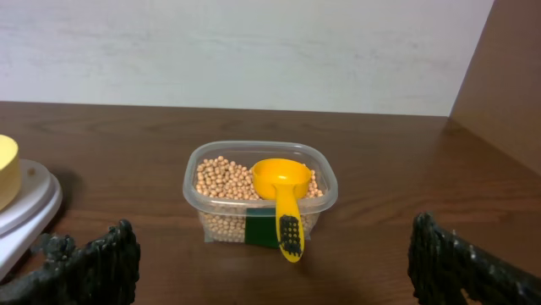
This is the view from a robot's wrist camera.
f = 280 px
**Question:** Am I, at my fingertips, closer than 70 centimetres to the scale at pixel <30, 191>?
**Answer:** yes

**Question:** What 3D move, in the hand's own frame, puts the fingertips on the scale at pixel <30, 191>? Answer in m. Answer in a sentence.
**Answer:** In gripper coordinates, the offset from the fingertips to the scale at pixel <30, 191> is 0.262 metres left, 0.093 metres down and 0.180 metres forward.

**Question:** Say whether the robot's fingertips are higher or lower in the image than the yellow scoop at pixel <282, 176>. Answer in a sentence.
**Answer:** The robot's fingertips are lower in the image.

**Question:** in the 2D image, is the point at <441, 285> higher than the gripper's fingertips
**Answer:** No.

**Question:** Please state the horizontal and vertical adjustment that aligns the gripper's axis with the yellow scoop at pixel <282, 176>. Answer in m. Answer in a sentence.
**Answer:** To center the yellow scoop at pixel <282, 176> on the tool axis, the gripper moves 0.016 metres right and 0.087 metres down.

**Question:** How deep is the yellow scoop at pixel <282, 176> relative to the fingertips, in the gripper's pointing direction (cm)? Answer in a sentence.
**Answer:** The gripper's remaining advance to be level with the yellow scoop at pixel <282, 176> is 20.5 centimetres.

